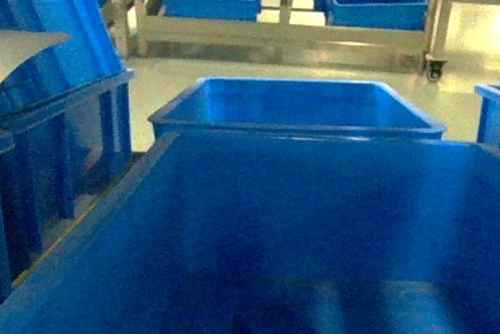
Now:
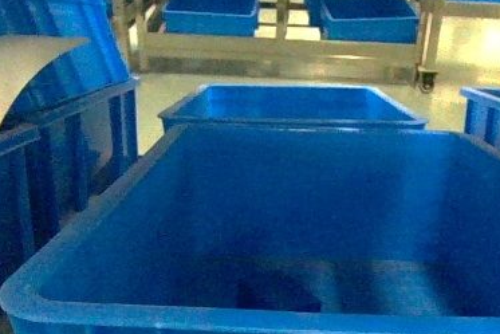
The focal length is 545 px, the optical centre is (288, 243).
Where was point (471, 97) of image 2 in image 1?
[486, 95]
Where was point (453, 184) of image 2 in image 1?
[473, 201]
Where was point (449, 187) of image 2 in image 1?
[468, 204]
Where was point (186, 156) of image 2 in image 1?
[178, 166]
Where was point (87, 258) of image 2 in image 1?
[42, 330]
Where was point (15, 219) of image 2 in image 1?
out of view
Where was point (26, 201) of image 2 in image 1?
out of view
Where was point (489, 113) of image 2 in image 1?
out of view
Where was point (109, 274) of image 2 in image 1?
out of view
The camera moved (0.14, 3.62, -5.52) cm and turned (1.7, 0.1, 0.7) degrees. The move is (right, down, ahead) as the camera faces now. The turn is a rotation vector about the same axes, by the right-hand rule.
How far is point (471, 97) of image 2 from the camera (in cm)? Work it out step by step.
Match in image 1: (486, 95)
Lens distortion: small
Corrected for the turn = (486, 95) rotated by (-1.7, -0.1, -0.7) degrees = (482, 110)
Parallax in y = 110 - 97 = 13 px
Pixels from centre = 110 - 243 = -133 px
Depth = (focal length * move down - pixels from centre * move ahead) / parallax = (545 * 3.62 - (-133) * (-5.52)) / 13 = (1972.9 - 734.16) / 13 = 1238.74 / 13 = 95.3 cm
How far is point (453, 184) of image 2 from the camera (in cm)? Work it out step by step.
Match in image 1: (473, 201)
Lens distortion: small
Corrected for the turn = (473, 201) rotated by (-1.7, -0.1, -0.7) degrees = (471, 215)
Parallax in y = 215 - 184 = 31 px
Pixels from centre = 215 - 243 = -28 px
Depth = (focal length * move down - pixels from centre * move ahead) / parallax = (545 * 3.62 - (-28) * (-5.52)) / 31 = (1972.9 - 154.56) / 31 = 1818.34 / 31 = 58.7 cm
